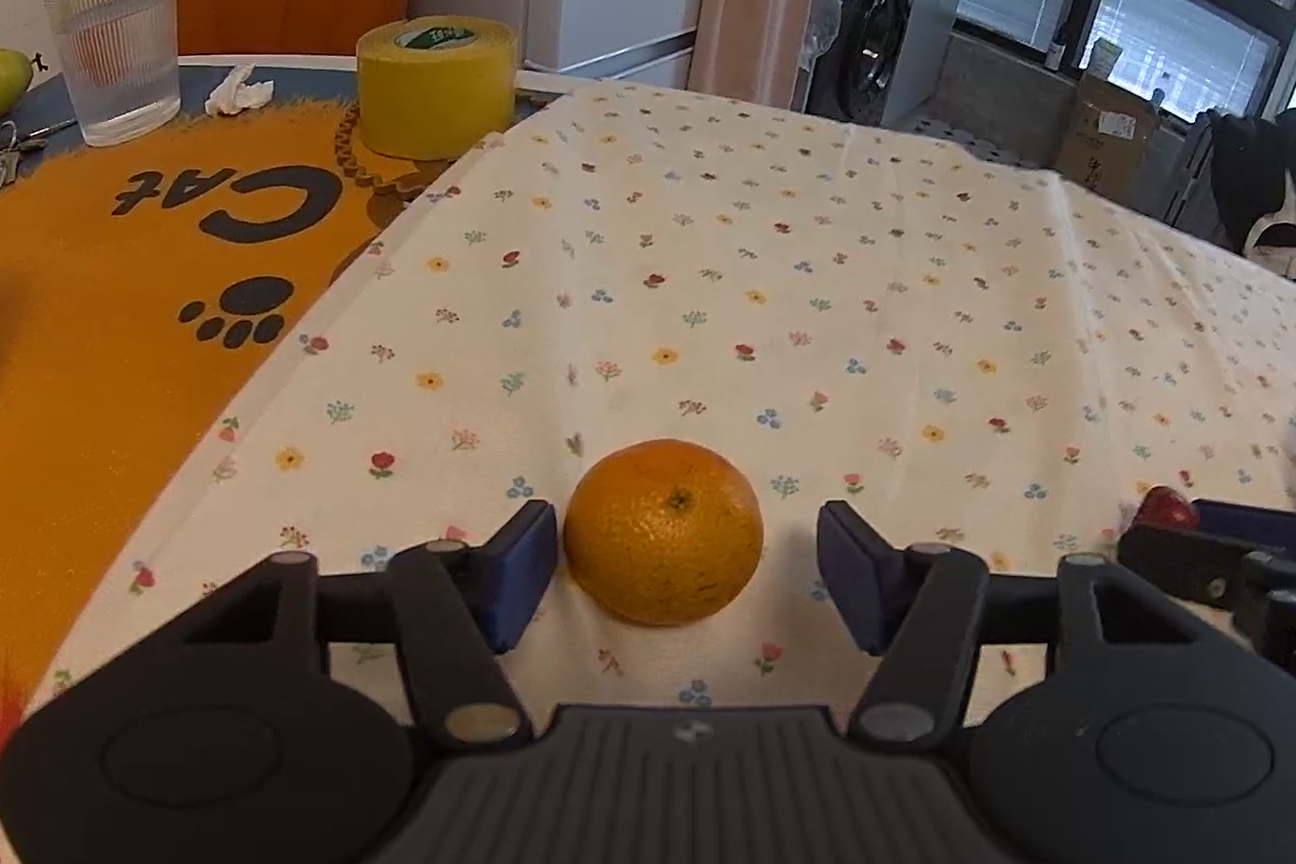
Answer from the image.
1. Drawing a vertical divider line midway between the red fruit @ (1165, 508) and the yellow tape roll, which side of it is the yellow tape roll on, left or right?
Left.
2. With y measured downward from the top of the image, whose center has the higher y number, the small orange fruit @ (662, 520) or the yellow tape roll?
The small orange fruit.
3. A curtain is lowered over the photo from its top edge. Which of the red fruit @ (1165, 508) or the yellow tape roll gets covered first?
The yellow tape roll.
4. Quick one: tapping the small orange fruit @ (662, 520) to move it nearer the yellow tape roll. left or right side, as seen in the image?
Right.
5. Which way, right or left, should the view swing so the shot moves off the red fruit @ (1165, 508) and onto the small orange fruit @ (662, 520)?
Left.
